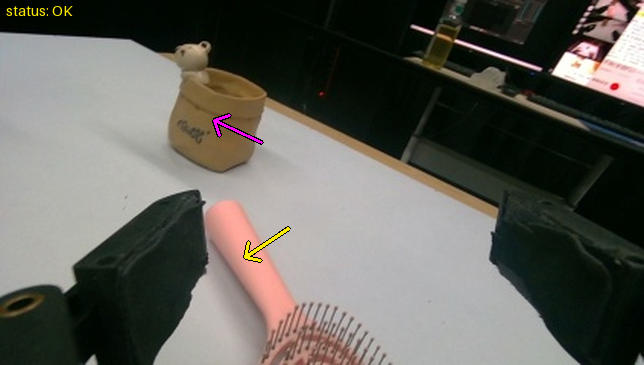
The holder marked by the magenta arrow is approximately 3.0 inches in width.
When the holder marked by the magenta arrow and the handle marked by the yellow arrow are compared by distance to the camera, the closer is the handle.
